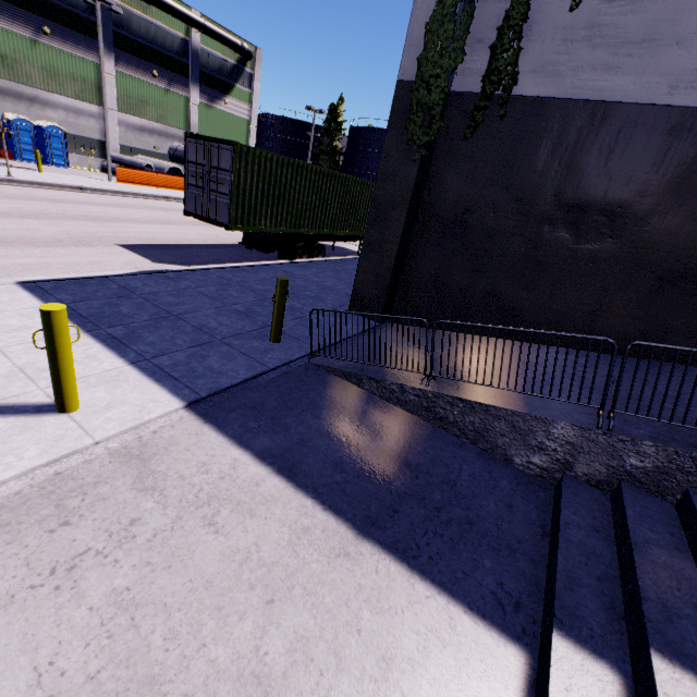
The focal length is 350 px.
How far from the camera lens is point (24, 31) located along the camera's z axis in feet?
80.4

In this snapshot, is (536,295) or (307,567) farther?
(536,295)

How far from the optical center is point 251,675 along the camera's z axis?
7.08 feet

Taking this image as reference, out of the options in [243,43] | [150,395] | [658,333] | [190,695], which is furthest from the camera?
[243,43]

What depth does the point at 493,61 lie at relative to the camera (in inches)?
253

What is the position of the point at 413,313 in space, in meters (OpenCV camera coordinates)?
(1.59, -0.87, 8.55)

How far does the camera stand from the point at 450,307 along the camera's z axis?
26.3ft

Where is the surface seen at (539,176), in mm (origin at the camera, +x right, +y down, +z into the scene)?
(3582, -3215, 6531)

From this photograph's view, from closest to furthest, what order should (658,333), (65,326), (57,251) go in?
(65,326) < (658,333) < (57,251)

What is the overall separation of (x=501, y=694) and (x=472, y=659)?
23cm

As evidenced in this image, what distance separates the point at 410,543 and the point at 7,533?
321cm

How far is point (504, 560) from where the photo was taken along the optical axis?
327 centimetres

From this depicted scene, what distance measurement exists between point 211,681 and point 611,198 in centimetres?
813

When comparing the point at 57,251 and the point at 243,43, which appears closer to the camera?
the point at 57,251

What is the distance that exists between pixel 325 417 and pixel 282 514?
1.63 metres

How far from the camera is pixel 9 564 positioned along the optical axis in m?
2.43

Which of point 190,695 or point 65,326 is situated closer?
point 190,695

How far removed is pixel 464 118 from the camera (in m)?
6.95

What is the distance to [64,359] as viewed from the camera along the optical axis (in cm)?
354

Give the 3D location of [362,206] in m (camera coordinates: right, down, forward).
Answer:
(0.63, -6.56, 16.08)

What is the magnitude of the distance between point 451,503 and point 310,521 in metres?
1.56

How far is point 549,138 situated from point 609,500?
604 centimetres

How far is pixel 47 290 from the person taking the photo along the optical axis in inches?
255
